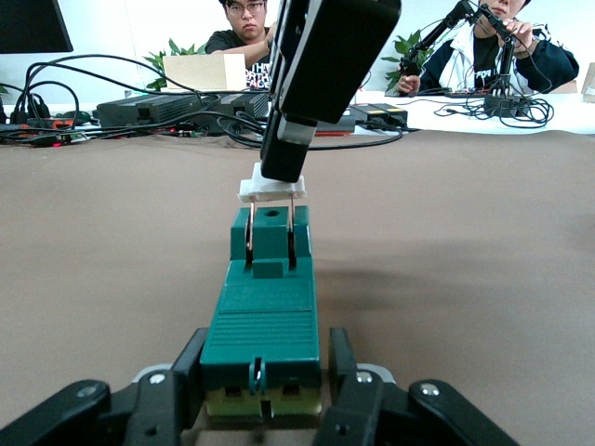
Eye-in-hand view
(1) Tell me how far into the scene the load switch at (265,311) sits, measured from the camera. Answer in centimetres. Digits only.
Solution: 14.8
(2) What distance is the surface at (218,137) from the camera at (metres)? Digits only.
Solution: 0.619
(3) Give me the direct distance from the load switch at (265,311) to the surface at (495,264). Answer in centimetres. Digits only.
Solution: 16.5
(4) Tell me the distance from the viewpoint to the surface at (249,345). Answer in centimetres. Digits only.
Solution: 13.2
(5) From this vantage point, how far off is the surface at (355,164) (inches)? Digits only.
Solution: 17.7
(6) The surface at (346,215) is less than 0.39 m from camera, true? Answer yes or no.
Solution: yes
